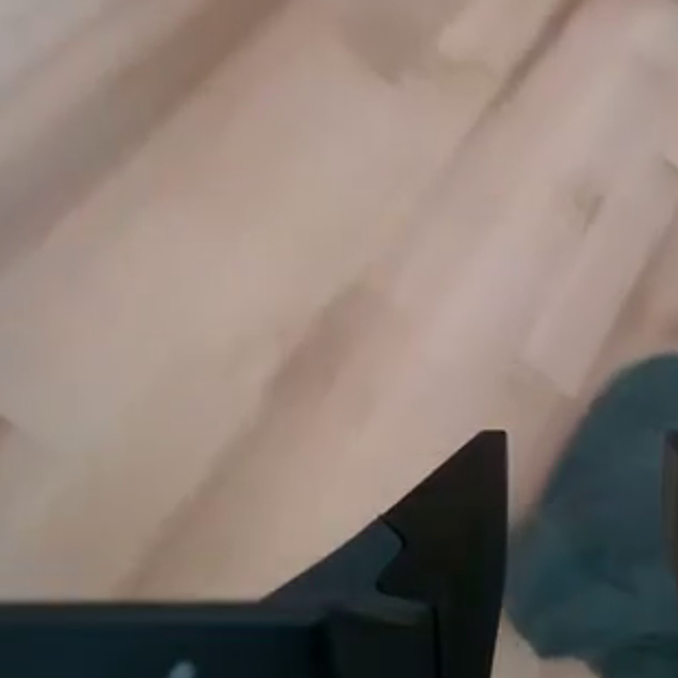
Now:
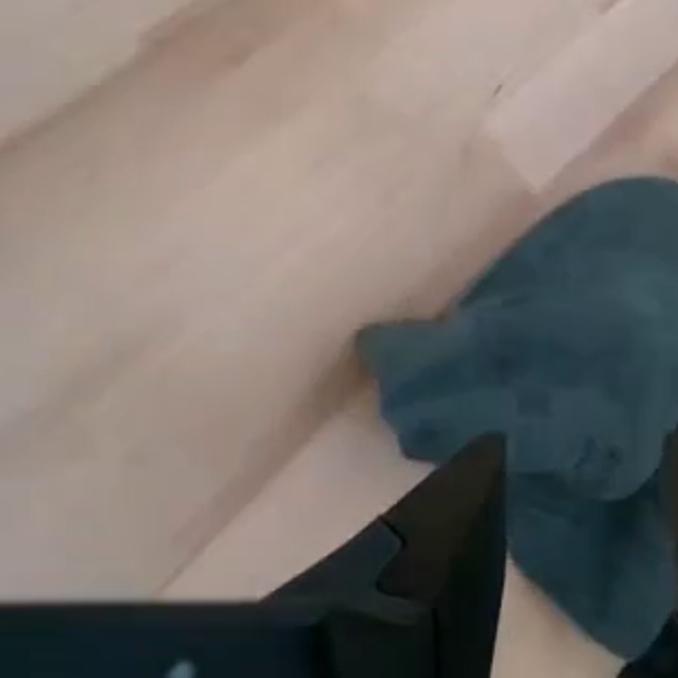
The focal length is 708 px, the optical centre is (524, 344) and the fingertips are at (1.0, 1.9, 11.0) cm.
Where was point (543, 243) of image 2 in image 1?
[592, 438]
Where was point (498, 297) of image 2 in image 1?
[567, 495]
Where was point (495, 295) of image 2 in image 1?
[565, 494]
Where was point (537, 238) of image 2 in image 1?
[586, 436]
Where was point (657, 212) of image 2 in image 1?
[673, 385]
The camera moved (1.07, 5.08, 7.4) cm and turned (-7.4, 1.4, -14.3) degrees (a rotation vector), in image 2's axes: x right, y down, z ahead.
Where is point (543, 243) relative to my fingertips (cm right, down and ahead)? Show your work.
In image 1: (592, 438)
Lens distortion: small
Corrected for the turn = (592, 438) rotated by (7.4, -1.4, 14.3) degrees = (560, 358)
Parallax in y = 358 - 243 = 115 px
Pixels from centre = 358 - 344 = 14 px
Depth = (focal length * move down - pixels from centre * move ahead) / parallax = (708 * 5.08 - 14 * 7.4) / 115 = (3596.64 - 103.6) / 115 = 3493.04 / 115 = 30.4 cm
Right of the camera = (x - centre x) * depth / focal length = (543 - 524) * 30.4 / 708 = 0.8 cm
Down from the camera = (y - centre y) * depth / focal length = (243 - 344) * 30.4 / 708 = -4.3 cm
From the fingertips = (right, down, depth) - fingertips = (0.8, -4.3, 30.4) - (1.0, 1.9, 11.0) = (-0.2, -6.2, 19.4) cm
Would the fingertips close on that exact spot? no
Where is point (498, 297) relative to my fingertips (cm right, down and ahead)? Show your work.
In image 1: (567, 495)
Lens distortion: small
Corrected for the turn = (567, 495) rotated by (7.4, -1.4, 14.3) degrees = (523, 406)
Parallax in y = 406 - 297 = 109 px
Pixels from centre = 406 - 344 = 62 px
Depth = (focal length * move down - pixels from centre * move ahead) / parallax = (708 * 5.08 - 62 * 7.4) / 109 = (3596.64 - 458.8) / 109 = 3137.84 / 109 = 28.8 cm
Right of the camera = (x - centre x) * depth / focal length = (498 - 524) * 28.8 / 708 = -1.1 cm
Down from the camera = (y - centre y) * depth / focal length = (297 - 344) * 28.8 / 708 = -1.9 cm
From the fingertips = (right, down, depth) - fingertips = (-1.1, -1.9, 28.8) - (1.0, 1.9, 11.0) = (-2.1, -3.8, 17.8) cm
Would the fingertips close on that exact spot? no
